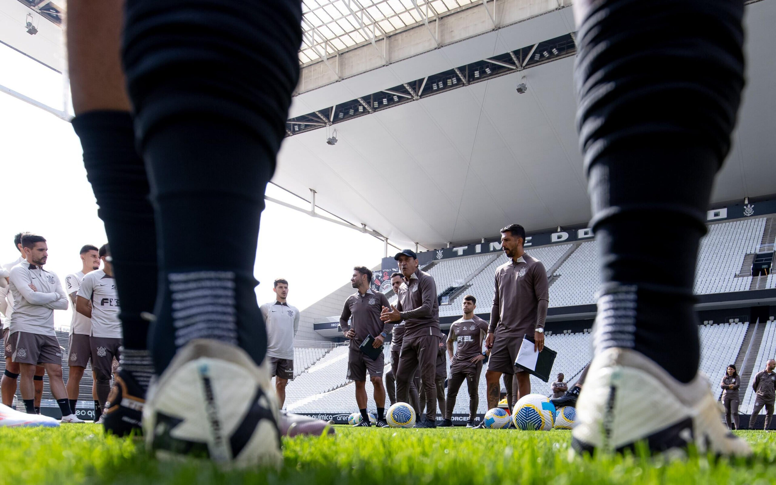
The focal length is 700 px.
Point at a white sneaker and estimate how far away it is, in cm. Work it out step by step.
Position in the image: (648, 410)
Opposite edges: (581, 392), (749, 447)
Size in the image = √((749 - 581)² + (447 - 392)²) = 177 px
Real size ≈ 18.7 cm
Distance from the camera = focal length · real size / size in the image = 700 · 18.7 / 177 = 74.0 cm
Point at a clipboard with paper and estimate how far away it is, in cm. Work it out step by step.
Position in the image: (535, 359)
Opposite edges: (520, 345), (551, 372)
Size in the image = √((551 - 520)² + (372 - 345)²) = 41 px
Real size ≈ 27.3 cm
Distance from the camera = focal length · real size / size in the image = 700 · 27.3 / 41 = 466.1 cm
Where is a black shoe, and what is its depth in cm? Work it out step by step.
Position in the image: (124, 406)
Opposite edges: (122, 435), (126, 372)
Size in the image = √((126 - 122)² + (435 - 372)²) = 63 px
Real size ≈ 9.4 cm
Distance from the camera = focal length · real size / size in the image = 700 · 9.4 / 63 = 104.4 cm
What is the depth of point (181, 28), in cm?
75.2
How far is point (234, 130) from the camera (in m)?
0.772
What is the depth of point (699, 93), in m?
0.748
